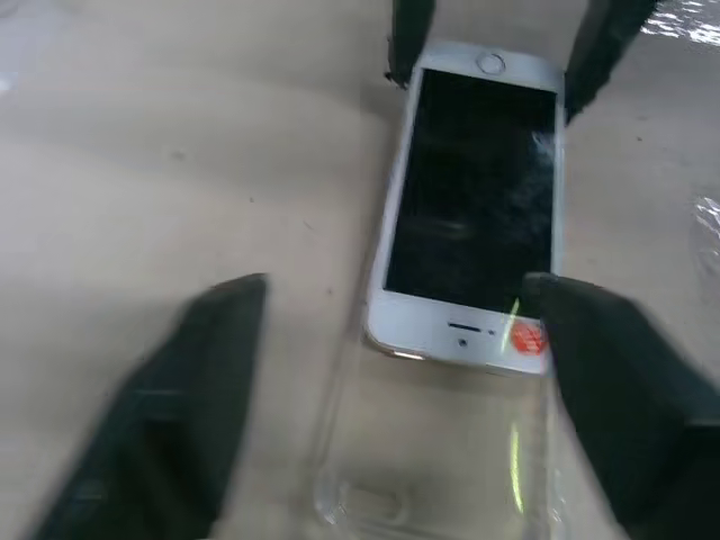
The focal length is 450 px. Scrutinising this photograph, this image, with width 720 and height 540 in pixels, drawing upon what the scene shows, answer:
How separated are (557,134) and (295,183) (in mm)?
91

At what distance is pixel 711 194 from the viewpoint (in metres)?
0.161

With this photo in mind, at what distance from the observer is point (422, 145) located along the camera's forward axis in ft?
0.477

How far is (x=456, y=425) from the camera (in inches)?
4.60

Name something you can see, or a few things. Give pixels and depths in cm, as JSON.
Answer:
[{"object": "case", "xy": [438, 451], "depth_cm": 11.3}, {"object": "black screen", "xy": [473, 203], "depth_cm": 13.8}]

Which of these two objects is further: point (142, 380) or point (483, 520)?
point (483, 520)

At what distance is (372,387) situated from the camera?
0.398 feet

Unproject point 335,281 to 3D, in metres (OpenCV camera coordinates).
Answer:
(-0.007, 0.003, 0.136)

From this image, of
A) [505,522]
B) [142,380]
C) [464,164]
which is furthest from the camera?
[464,164]

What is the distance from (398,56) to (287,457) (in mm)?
133

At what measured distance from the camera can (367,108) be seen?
0.557 ft

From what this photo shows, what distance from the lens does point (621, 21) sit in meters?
0.135

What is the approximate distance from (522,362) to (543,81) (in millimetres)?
102

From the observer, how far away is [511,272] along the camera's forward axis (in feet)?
0.418

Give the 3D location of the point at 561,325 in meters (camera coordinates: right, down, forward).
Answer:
(0.040, 0.011, 0.087)

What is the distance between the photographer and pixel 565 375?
8.5 centimetres

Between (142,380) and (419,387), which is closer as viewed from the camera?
(142,380)
